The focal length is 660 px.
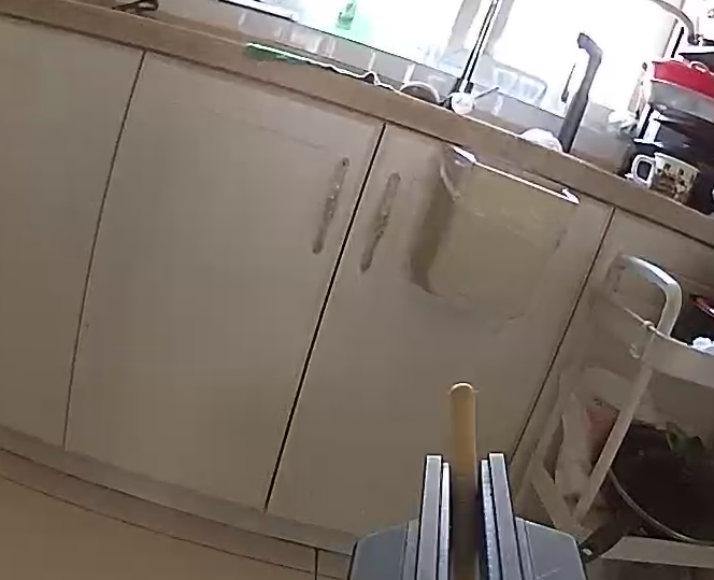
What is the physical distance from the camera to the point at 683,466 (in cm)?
90.7

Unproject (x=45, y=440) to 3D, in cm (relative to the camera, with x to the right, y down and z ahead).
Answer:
(-54.9, 25.3, 104.3)

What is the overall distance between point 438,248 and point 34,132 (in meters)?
0.626

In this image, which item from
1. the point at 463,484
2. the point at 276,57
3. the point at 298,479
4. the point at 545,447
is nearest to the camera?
the point at 463,484

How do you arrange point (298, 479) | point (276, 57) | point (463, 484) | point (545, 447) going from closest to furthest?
1. point (463, 484)
2. point (276, 57)
3. point (545, 447)
4. point (298, 479)

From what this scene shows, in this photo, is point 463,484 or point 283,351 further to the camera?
point 283,351

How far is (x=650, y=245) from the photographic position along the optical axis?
0.951m

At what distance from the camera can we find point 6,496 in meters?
0.970

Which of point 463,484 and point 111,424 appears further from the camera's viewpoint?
point 111,424

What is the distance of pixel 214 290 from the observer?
96.9 centimetres

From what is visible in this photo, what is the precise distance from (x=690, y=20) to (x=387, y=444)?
44.06 inches

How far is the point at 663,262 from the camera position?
957mm

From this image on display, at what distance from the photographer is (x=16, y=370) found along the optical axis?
100.4cm

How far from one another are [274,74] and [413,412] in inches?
21.60

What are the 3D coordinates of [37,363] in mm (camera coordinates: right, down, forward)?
(-532, 115, 1000)

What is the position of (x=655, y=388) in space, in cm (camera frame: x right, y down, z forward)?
(46.9, 15.7, 96.3)

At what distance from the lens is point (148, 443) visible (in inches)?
41.01

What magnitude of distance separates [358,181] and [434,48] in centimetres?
64.9

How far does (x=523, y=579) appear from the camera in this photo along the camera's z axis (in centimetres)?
8.3

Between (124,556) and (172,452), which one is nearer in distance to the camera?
(124,556)

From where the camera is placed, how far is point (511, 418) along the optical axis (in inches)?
40.35

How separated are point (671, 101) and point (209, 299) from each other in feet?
3.078

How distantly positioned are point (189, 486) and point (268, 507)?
0.138 metres
